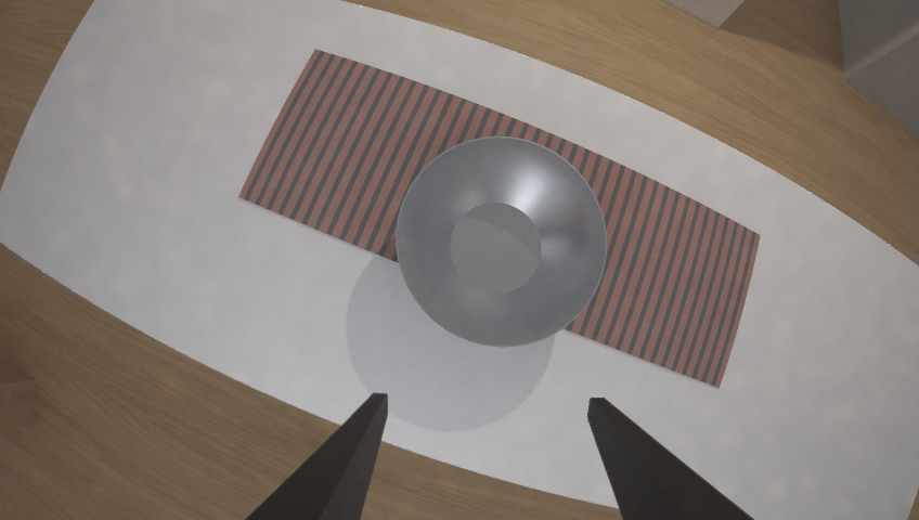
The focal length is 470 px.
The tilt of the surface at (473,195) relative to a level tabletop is 41 degrees.
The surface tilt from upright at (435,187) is 39 degrees.
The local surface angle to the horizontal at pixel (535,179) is 47 degrees.
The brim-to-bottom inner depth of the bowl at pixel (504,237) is 6.4 centimeters.
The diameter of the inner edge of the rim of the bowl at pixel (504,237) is 21.3 centimeters.
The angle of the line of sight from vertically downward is 8 degrees.
